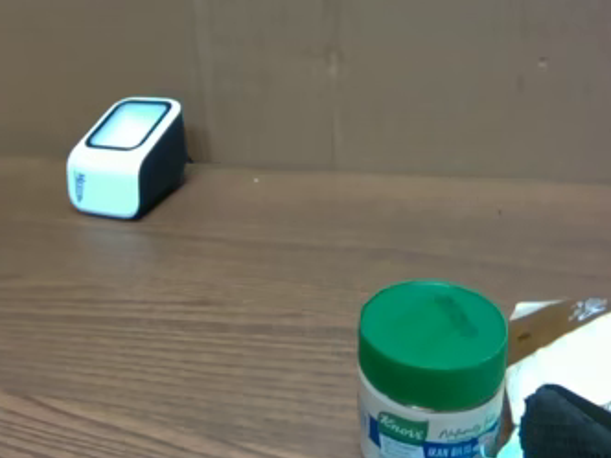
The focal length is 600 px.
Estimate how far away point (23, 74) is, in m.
0.77
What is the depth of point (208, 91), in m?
0.67
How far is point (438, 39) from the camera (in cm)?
55.5
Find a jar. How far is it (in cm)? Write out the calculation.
Location: (433, 328)
Opposite edges: (359, 390), (501, 390)
Apparent span = 501 - 359 = 142 px
Physical span ≈ 6.1 cm
Depth = focal length * physical span / apparent span = 600 * 6.1 / 142 = 25.8 cm
